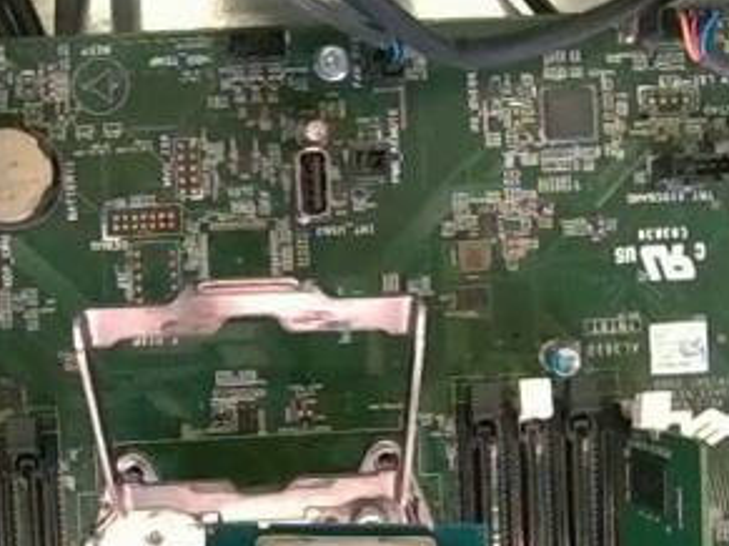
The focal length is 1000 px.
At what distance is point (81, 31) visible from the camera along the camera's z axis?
227mm

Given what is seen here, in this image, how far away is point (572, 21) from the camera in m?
0.21

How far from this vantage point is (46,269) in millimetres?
212

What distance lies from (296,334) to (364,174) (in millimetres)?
38

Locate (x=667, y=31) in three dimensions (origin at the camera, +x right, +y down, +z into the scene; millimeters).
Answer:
(62, -50, 211)

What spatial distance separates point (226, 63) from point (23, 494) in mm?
103

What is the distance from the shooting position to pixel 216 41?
216 millimetres

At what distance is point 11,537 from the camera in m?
0.21

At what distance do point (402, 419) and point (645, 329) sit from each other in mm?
58

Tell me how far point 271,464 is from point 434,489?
36mm

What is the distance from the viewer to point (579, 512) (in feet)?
0.72

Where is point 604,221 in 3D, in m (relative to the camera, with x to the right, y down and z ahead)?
(0.053, -0.011, 0.224)

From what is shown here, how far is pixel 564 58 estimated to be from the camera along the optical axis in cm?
22.3

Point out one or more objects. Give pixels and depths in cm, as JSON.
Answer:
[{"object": "cpu cover", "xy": [251, 316], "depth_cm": 21.4}]

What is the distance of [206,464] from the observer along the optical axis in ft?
0.71

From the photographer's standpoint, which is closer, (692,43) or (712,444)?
(692,43)
